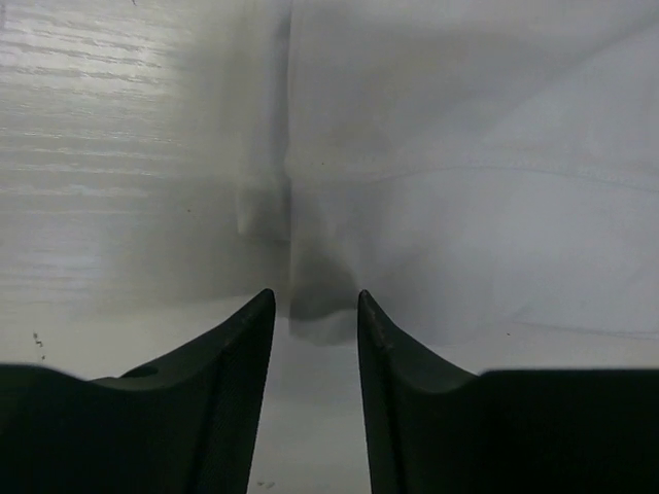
Prompt: Which sits further from the lens, the surface at (534, 211) or the surface at (610, 291)?
Response: The surface at (610, 291).

Prompt: closest to cam between the surface at (507, 322) and the surface at (402, 73)?
Response: The surface at (402, 73).

Prompt: The surface at (541, 291) is how far from the camera?
Response: 18.6 centimeters.

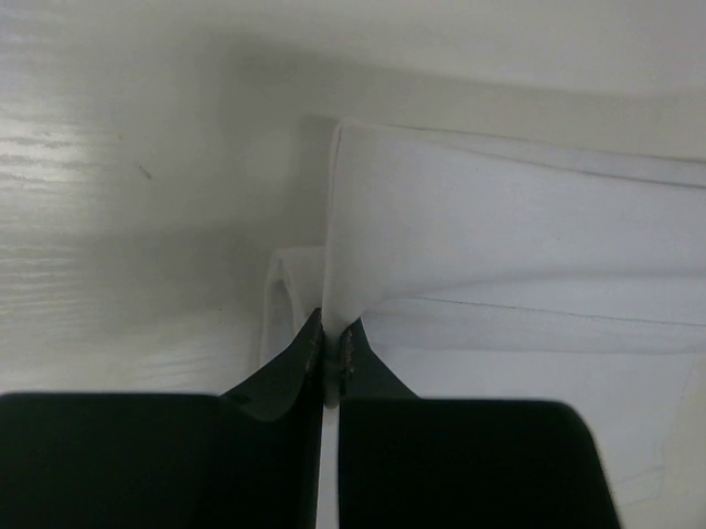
Prompt: Which sits further from the lens, the surface at (184, 325) or the surface at (477, 248)?
Response: The surface at (477, 248).

Prompt: closest to cam between the surface at (659, 283) and the surface at (535, 186)?
Response: The surface at (535, 186).

Prompt: The surface at (374, 320) is how far from the camera?
Response: 18.4 centimeters.

